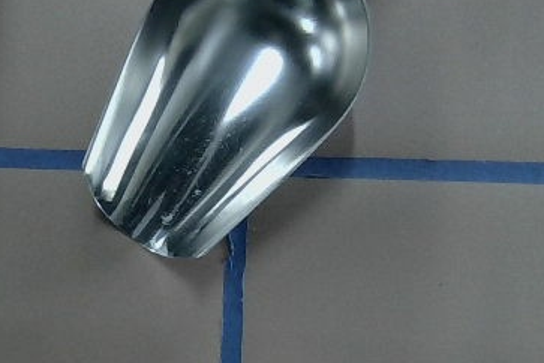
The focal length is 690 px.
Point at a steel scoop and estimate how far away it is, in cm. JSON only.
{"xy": [227, 90], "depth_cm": 31.1}
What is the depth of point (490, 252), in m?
0.32
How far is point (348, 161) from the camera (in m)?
0.33
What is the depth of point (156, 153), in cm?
32.0
